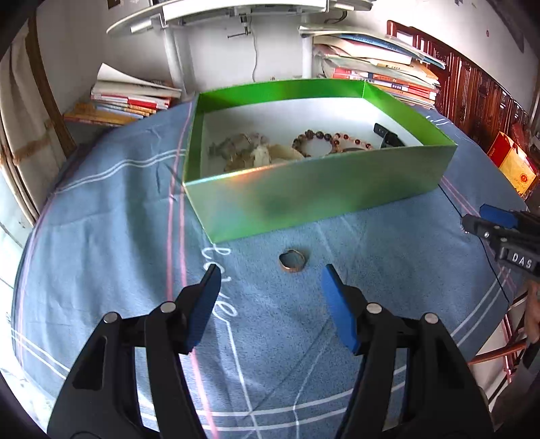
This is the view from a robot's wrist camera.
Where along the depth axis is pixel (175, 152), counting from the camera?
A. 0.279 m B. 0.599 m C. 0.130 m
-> A.
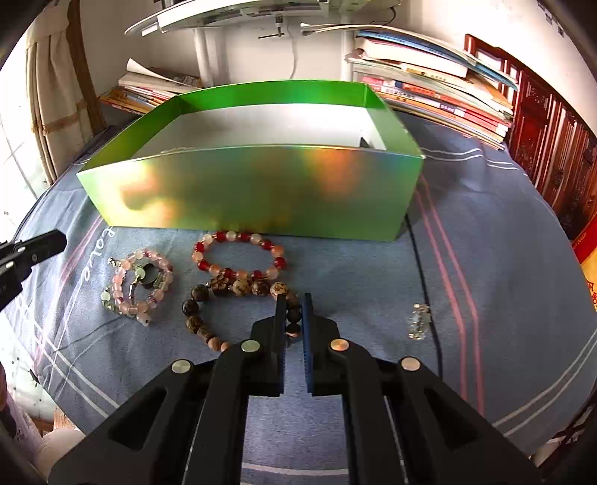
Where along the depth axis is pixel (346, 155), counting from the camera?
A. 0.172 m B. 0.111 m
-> B.
